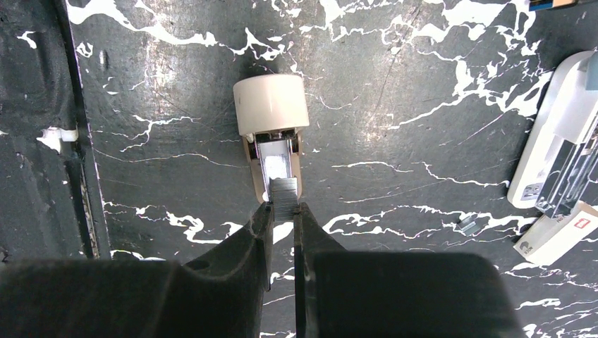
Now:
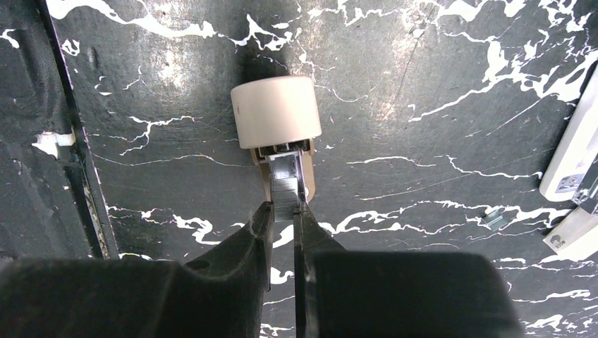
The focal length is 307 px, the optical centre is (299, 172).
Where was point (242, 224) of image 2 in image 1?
[233, 224]
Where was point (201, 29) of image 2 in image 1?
[204, 39]
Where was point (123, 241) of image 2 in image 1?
[115, 237]
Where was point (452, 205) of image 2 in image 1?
[429, 211]
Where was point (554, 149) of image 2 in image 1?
[518, 160]
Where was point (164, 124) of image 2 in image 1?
[165, 124]
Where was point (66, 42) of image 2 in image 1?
[81, 45]
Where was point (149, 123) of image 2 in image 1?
[150, 122]
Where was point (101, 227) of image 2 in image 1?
[94, 225]
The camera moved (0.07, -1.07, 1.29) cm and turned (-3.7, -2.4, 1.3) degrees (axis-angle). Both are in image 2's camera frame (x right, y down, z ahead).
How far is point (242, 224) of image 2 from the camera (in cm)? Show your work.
Match in image 1: (233, 224)
Lens distortion: small
Corrected for the turn = (233, 224) rotated by (3.7, 2.4, -1.3) degrees = (248, 205)
Shift in y = 205 - 224 = -19 px
Pixels from centre = 205 - 172 = 33 px
Depth = (focal length * move down - pixels from centre * move ahead) / shift = (307 * (-1.07) - 33 * 1.29) / (-19) = (-328.49 - 42.57) / (-19) = -371.06 / (-19) = 19.5 cm
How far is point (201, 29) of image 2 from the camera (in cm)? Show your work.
Match in image 1: (204, 39)
Lens distortion: small
Corrected for the turn = (204, 39) rotated by (3.7, 2.4, -1.3) degrees = (212, 19)
Shift in x = 212 - 201 = 11 px
Pixels from centre = 212 - 299 = -87 px
Depth = (focal length * move right - pixels from centre * move ahead) / shift = (307 * 0.07 - (-87) * 1.29) / 11 = (21.49 - (-112.23)) / 11 = 133.72 / 11 = 12.2 cm
